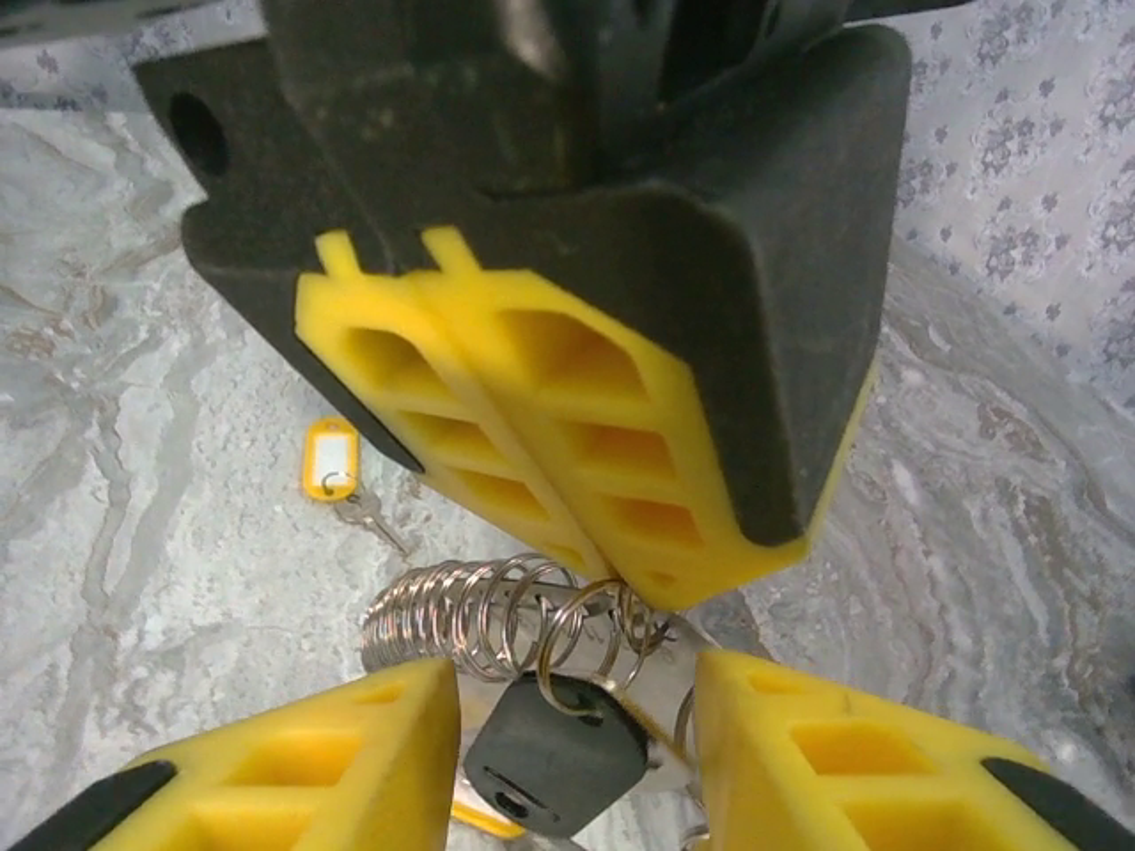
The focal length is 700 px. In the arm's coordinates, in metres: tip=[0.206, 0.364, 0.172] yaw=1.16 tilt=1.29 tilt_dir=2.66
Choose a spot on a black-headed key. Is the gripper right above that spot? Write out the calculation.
Black-headed key: at (554, 756)
Going straight down, the gripper lands at: (577, 688)
Gap right in the image ~ 0.000 m
Gap up in the image ~ -0.003 m
Image right, in the arm's axes = (cos(yaw), sin(yaw)) = (cos(1.16), sin(1.16)) = (0.399, 0.917)
Image up, in the arm's axes = (-sin(yaw), cos(yaw)) = (-0.917, 0.399)
Move = gap right * image right + gap up * image up = 0.000 * (0.399, 0.917) + (-0.003) * (-0.917, 0.399) = (0.003, -0.001) m
Goal = tip + move = (0.206, 0.364) + (0.003, -0.001) = (0.209, 0.363) m
Distance to move = sqrt(0.003**2 + (-0.001)**2) = 0.003 m
Lined up (within 0.02 m)? 0.003 < 0.02, so yes
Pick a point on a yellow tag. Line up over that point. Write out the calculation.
Yellow tag: at (330, 465)
Going straight down, the gripper lands at: (577, 688)
Gap right in the image ~ -0.071 m
Gap up in the image ~ 0.163 m
Image right, in the arm's axes = (cos(yaw), sin(yaw)) = (cos(1.16), sin(1.16)) = (0.399, 0.917)
Image up, in the arm's axes = (-sin(yaw), cos(yaw)) = (-0.917, 0.399)
Move = gap right * image right + gap up * image up = -0.071 * (0.399, 0.917) + 0.163 * (-0.917, 0.399) = (-0.178, 0.000) m
Goal = tip + move = (0.206, 0.364) + (-0.178, 0.000) = (0.028, 0.364) m
Distance to move = sqrt((-0.178)**2 + 0.000**2) = 0.178 m
Lined up before the move (within 0.02 m)? 0.178 >= 0.02, so no
